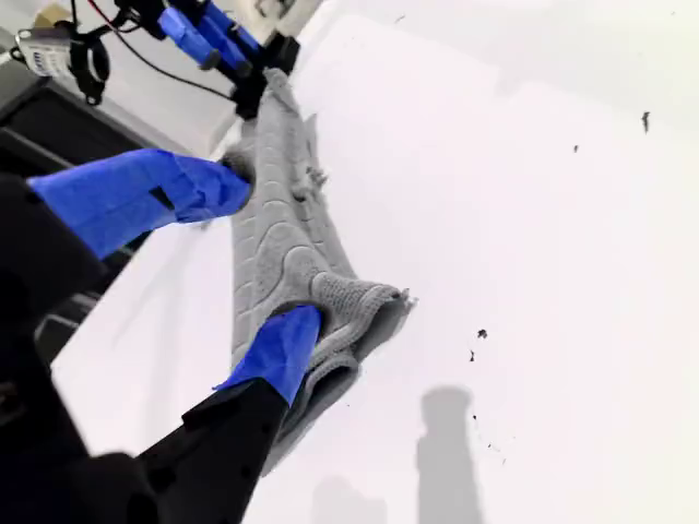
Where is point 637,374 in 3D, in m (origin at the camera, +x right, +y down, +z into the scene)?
(0.071, 0.029, 0.125)

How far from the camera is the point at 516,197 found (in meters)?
0.184

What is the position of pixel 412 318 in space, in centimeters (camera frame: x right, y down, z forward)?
(2.3, 2.3, 19.5)

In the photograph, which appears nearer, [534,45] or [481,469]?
[481,469]

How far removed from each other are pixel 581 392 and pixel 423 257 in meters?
0.091

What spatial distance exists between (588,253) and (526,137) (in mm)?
63

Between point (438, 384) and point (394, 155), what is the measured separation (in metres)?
0.137

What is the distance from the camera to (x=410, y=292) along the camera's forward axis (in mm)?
204

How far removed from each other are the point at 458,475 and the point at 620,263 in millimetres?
78

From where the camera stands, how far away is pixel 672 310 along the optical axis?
126mm

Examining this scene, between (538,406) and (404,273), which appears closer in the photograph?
(538,406)

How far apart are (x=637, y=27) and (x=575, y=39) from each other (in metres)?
0.026

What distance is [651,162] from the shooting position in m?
0.148

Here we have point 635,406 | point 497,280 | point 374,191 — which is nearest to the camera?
point 635,406

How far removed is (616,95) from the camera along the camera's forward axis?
0.169 meters

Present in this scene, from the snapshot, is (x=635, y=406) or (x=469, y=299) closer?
(x=635, y=406)

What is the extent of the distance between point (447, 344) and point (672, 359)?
71mm

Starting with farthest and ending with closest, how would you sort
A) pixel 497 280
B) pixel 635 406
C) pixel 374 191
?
1. pixel 374 191
2. pixel 497 280
3. pixel 635 406

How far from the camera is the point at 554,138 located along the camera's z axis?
18.2 cm

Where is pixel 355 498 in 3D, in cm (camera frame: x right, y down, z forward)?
(0.1, 8.2, 17.1)

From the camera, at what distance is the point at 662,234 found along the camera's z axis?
0.448ft

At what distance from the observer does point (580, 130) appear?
0.572 ft

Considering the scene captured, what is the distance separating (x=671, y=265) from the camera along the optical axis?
0.431ft
